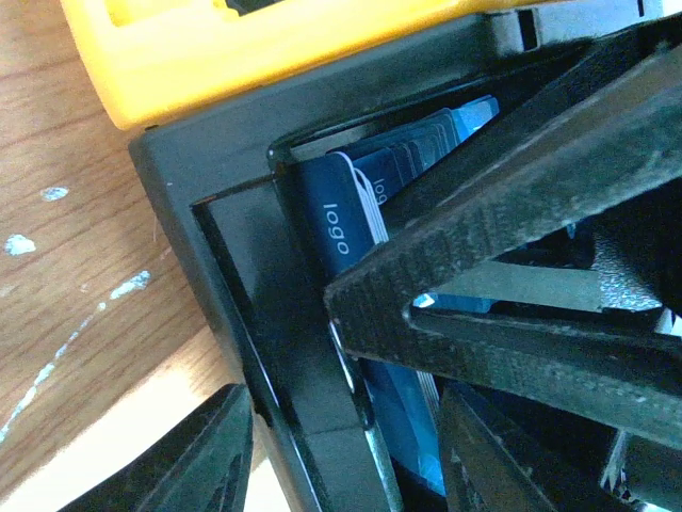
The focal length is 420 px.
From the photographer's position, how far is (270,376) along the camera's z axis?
0.318 feet

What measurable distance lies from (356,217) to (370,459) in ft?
0.196

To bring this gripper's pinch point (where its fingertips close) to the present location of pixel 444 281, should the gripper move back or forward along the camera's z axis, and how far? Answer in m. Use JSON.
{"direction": "back", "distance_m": 0.028}

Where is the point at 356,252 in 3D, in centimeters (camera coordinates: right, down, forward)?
(0.4, -0.1, 8.9)

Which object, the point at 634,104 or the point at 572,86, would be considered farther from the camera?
the point at 572,86

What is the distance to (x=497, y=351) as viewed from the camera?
69 millimetres

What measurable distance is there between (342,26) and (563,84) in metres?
0.050

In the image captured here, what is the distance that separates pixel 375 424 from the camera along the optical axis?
102 mm

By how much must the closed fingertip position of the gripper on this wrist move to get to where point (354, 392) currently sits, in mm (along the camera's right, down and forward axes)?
(3, -4, 1)

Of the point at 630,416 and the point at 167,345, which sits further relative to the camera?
the point at 167,345

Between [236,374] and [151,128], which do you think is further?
[236,374]

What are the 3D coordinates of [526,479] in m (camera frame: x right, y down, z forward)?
(0.027, 0.031, 0.058)

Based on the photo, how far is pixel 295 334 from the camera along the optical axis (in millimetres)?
92

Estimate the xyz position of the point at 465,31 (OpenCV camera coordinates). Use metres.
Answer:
(0.024, -0.043, 0.079)

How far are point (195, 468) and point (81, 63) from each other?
94 mm

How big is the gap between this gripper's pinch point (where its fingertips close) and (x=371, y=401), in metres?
0.012

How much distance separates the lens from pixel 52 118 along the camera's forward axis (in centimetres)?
9.4

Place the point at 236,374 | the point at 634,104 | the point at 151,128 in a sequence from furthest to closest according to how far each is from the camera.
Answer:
the point at 236,374
the point at 151,128
the point at 634,104

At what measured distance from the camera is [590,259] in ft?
0.332

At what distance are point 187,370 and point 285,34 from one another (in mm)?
87

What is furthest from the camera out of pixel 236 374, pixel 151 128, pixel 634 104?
pixel 236 374

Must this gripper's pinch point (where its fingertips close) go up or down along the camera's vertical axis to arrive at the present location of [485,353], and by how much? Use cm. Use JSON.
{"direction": "up", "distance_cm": 1.9}

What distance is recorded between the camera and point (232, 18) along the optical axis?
7.4 centimetres

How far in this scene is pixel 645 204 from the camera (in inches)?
3.59

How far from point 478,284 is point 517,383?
4.1 cm

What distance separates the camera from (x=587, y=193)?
53 millimetres

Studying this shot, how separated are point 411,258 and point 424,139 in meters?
0.056
